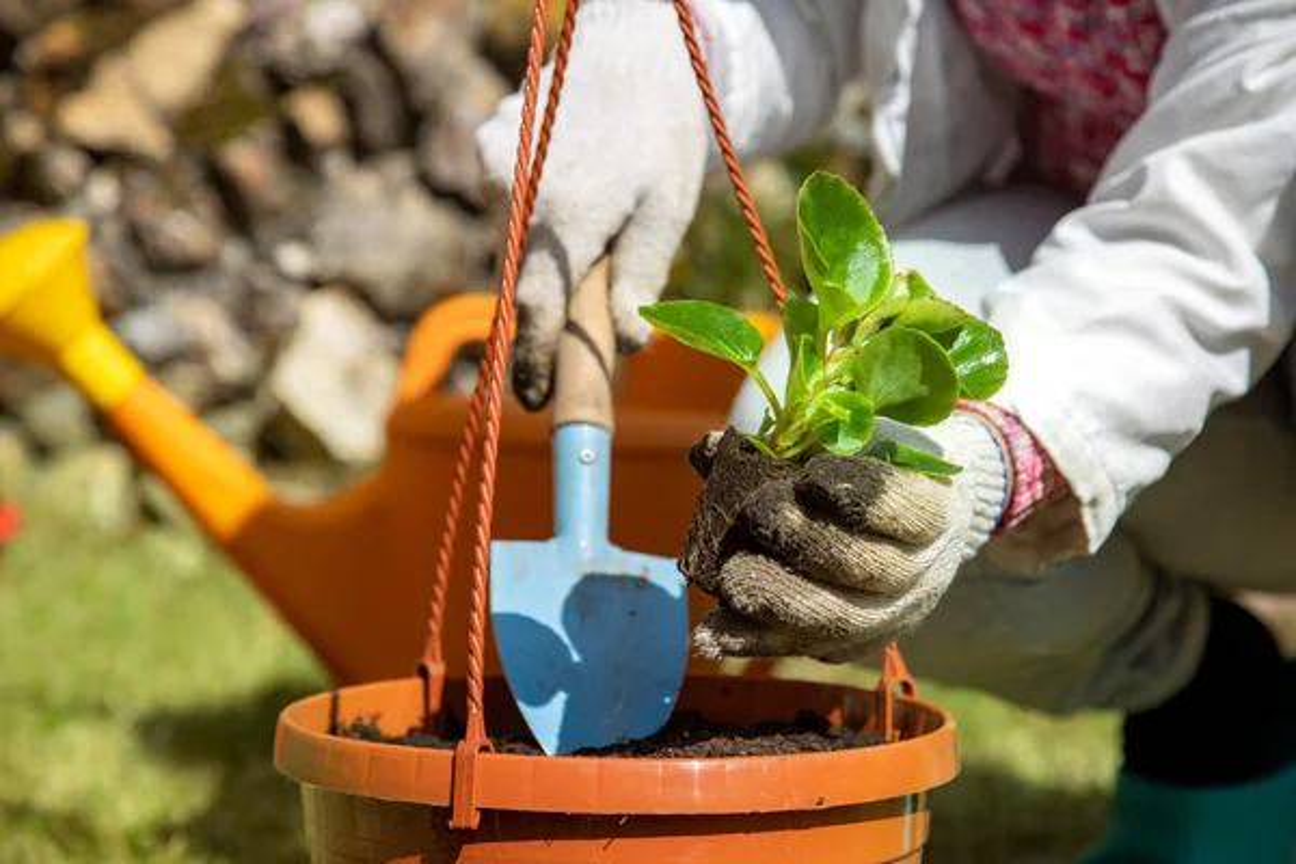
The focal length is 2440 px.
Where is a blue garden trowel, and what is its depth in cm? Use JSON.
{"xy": [582, 579], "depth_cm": 95.3}
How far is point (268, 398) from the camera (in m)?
2.202
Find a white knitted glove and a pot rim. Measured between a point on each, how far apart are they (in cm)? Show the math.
White knitted glove: at (849, 547), depth ≈ 81.0 cm
Pot rim: at (612, 774), depth ≈ 80.2 cm
Gap across the image ≈ 10.8 cm
Depth gap = 81.0 - 80.2 = 0.8 cm
Straight-line distance = √(gap across the image² + depth gap²) = √(10.8² + 0.8²) = 10.8 cm
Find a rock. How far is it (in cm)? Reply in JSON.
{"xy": [335, 381], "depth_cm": 220.0}
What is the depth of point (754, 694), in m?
1.017
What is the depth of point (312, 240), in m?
2.239
